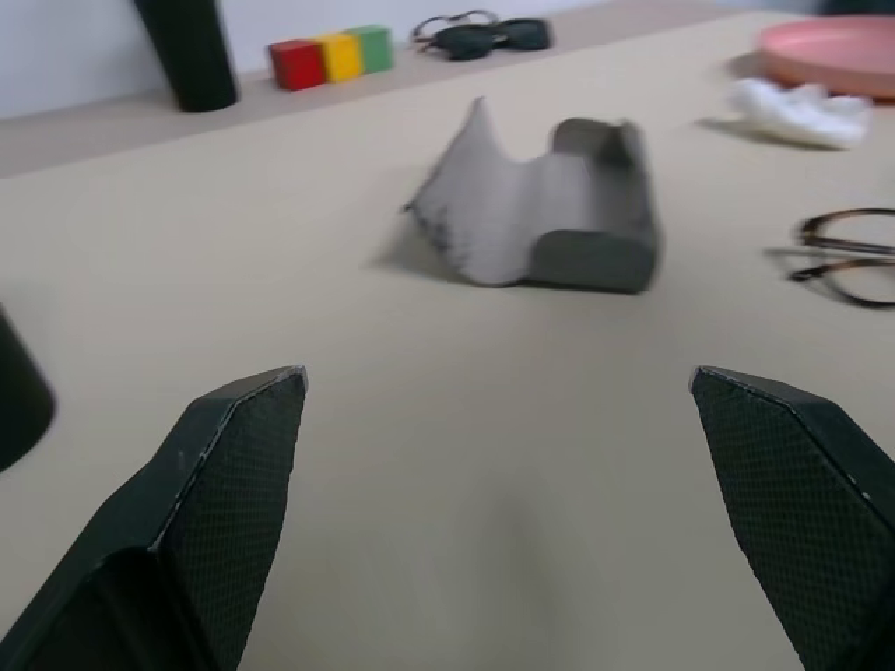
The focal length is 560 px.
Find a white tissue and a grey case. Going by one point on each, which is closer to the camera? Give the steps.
White tissue: pixel (803, 115), depth ≈ 38.3 cm
Grey case: pixel (551, 206), depth ≈ 33.4 cm
Comparison: 33.4 < 38.3
Closer: grey case
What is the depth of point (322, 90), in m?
0.598
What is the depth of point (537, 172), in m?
0.376
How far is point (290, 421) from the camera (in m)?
0.095
